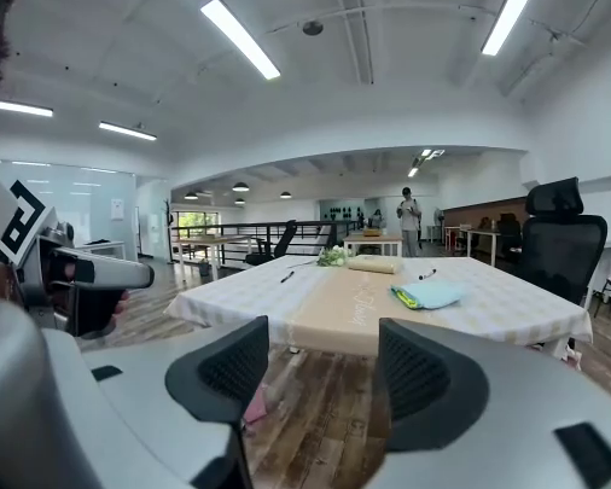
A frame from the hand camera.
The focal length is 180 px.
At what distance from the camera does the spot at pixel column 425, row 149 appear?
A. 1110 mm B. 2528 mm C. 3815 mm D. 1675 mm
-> B
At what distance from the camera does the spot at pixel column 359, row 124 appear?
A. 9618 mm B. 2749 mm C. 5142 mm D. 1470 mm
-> B
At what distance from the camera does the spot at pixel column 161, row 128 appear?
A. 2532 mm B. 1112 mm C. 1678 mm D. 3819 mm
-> D
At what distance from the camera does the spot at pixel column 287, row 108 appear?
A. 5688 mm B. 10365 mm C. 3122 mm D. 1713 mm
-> C
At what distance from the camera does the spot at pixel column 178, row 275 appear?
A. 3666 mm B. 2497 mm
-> A
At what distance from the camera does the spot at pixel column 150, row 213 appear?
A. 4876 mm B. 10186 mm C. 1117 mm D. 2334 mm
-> A
